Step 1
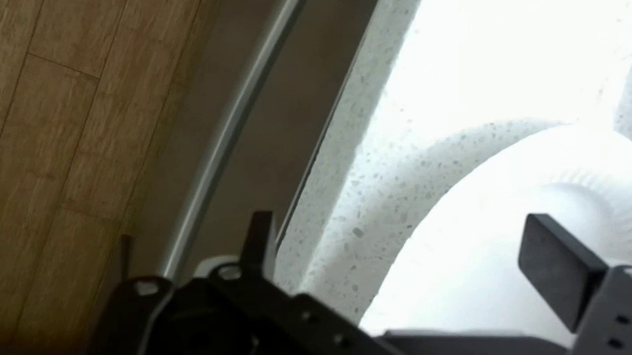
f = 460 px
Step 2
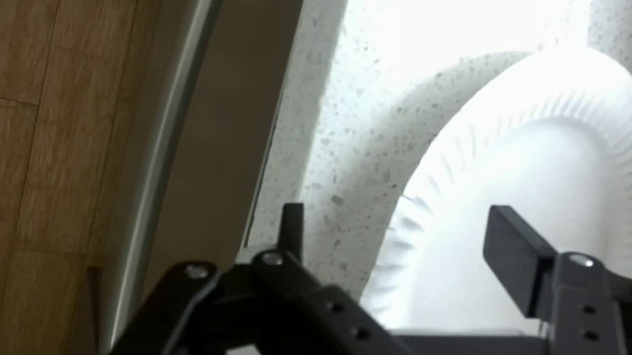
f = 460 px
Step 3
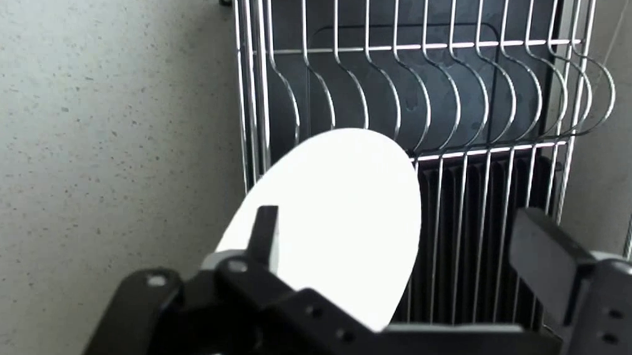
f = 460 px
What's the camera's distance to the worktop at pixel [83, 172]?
406 mm
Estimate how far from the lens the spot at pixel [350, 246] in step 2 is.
176 mm
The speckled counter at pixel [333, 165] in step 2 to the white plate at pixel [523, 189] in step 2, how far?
107 mm
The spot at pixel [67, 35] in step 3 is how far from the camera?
373 mm
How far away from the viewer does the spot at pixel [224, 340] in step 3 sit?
116 mm
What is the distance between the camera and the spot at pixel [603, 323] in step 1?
90 mm
